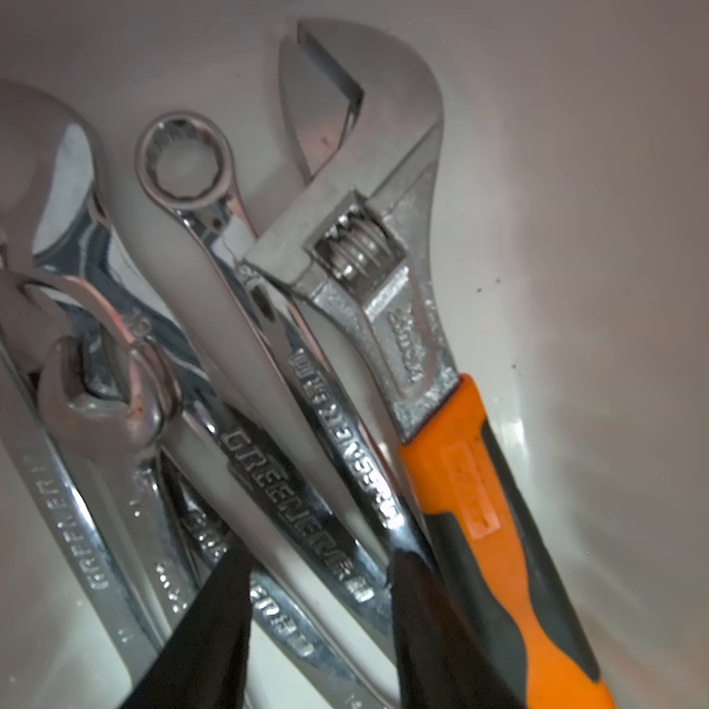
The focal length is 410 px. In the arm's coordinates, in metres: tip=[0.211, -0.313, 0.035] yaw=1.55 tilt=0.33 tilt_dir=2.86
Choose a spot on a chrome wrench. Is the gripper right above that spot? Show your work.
Chrome wrench: pixel (289, 491)
Where the gripper would land: (313, 534)
Offset right in the picture ~ -0.006 m
Offset up in the picture ~ 0.012 m
Picture right, in the arm's axes = (cos(yaw), sin(yaw)) = (cos(1.55), sin(1.55)) = (0.021, 1.000)
Picture up, in the arm's axes = (-sin(yaw), cos(yaw)) = (-1.000, 0.021)
Move = offset right * picture right + offset up * picture up = -0.006 * (0.021, 1.000) + 0.012 * (-1.000, 0.021) = (-0.012, -0.006) m
Target = tip + move = (0.211, -0.313) + (-0.012, -0.006) = (0.199, -0.319) m
Length of the move = sqrt((-0.012)**2 + (-0.006)**2) = 0.013 m
Lined up (within 0.02 m)? 0.013 < 0.02, so yes
